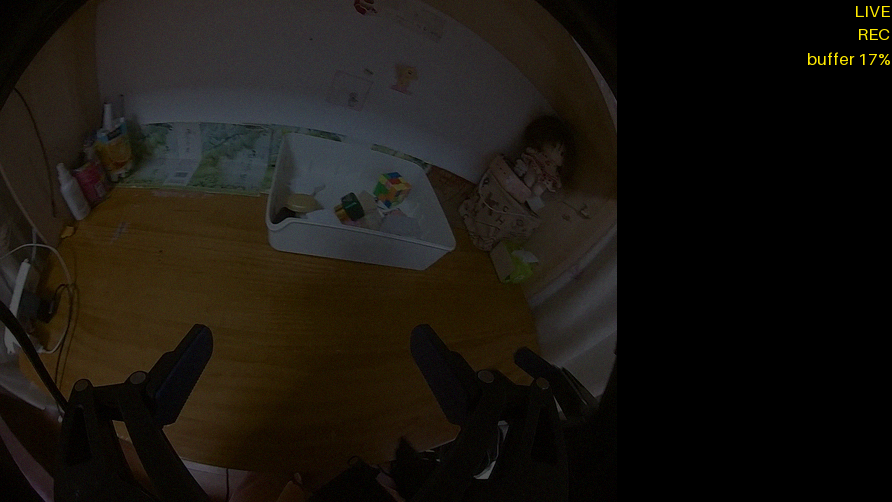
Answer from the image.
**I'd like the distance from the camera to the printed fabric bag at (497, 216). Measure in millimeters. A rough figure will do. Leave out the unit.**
418

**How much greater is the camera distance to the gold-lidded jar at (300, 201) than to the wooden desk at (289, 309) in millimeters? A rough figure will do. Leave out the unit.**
75

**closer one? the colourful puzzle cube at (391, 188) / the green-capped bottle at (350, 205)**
green-capped bottle

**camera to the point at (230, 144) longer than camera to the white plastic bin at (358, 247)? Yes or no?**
yes

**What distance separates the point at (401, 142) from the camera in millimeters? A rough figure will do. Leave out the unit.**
436

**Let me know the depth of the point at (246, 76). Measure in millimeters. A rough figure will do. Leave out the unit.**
323

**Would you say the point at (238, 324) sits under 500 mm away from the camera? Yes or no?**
yes

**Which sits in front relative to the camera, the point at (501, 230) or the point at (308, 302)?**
point at (308, 302)

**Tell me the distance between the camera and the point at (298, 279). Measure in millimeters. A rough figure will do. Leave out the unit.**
339

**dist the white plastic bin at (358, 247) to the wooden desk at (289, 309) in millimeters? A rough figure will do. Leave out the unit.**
135

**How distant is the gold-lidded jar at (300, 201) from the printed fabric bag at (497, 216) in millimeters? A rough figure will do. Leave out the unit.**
458

